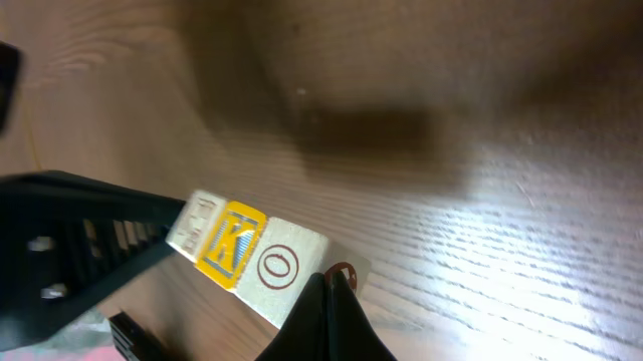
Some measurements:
Before I go further, how long is the plain whitish block @ (x=204, y=207)?
Answer: 3 cm
What is the true 3D distance from the yellow-bordered block @ (x=231, y=244) to the plain whitish block @ (x=204, y=207)?
Answer: 3 cm
